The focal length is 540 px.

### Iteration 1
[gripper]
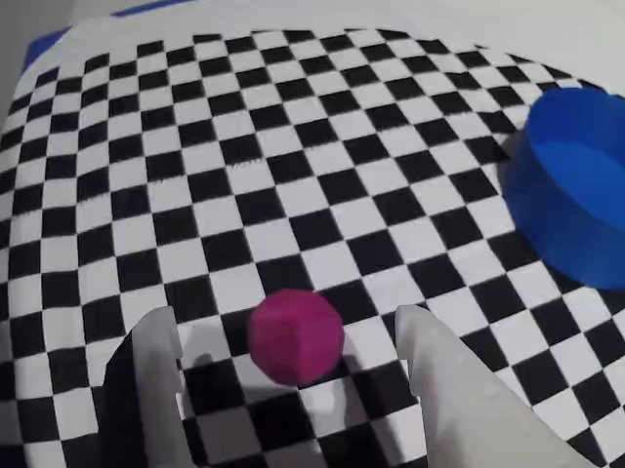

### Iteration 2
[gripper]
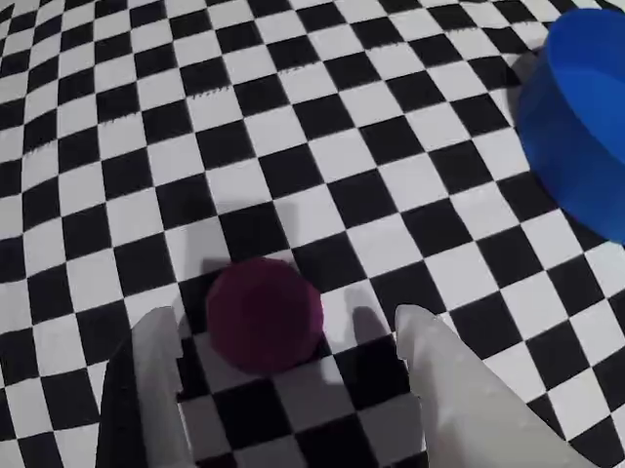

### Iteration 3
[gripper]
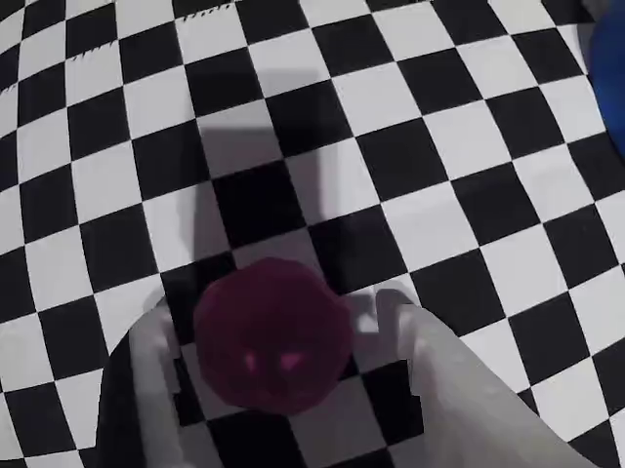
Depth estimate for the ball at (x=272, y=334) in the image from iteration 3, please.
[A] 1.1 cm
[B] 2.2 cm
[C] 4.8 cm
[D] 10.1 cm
[D] 10.1 cm
